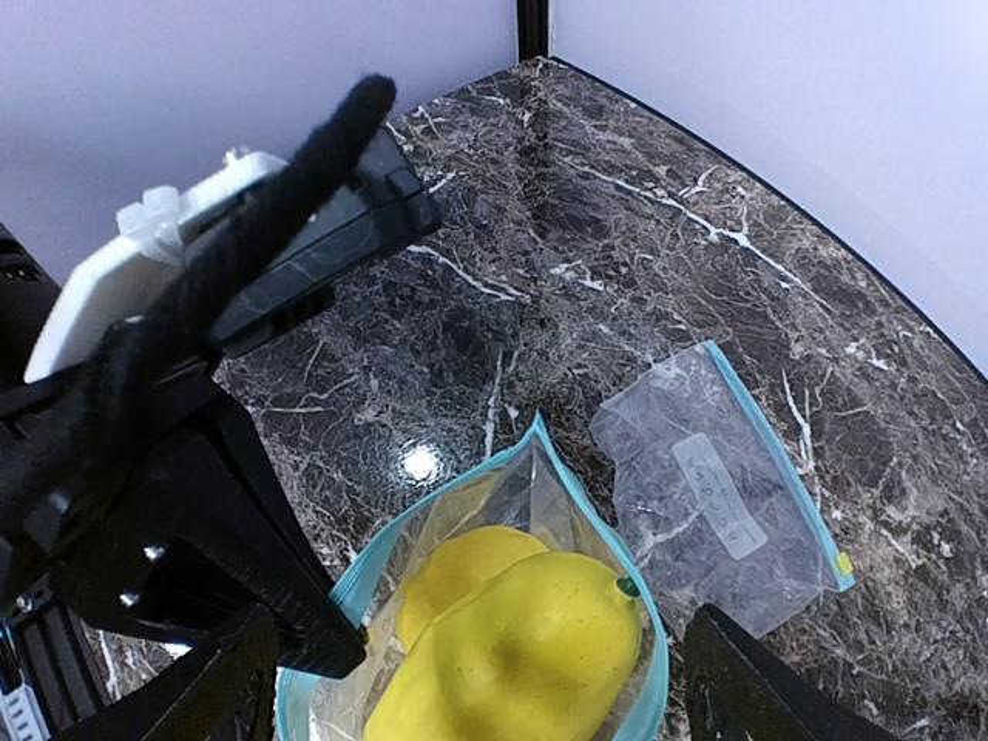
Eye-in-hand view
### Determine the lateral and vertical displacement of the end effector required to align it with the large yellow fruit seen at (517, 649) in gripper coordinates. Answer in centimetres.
Right by 0.9 centimetres, down by 2.9 centimetres.

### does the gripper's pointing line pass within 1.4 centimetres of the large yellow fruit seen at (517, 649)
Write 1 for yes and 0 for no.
0

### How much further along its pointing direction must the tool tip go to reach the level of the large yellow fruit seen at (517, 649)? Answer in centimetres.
Around 1.8 centimetres.

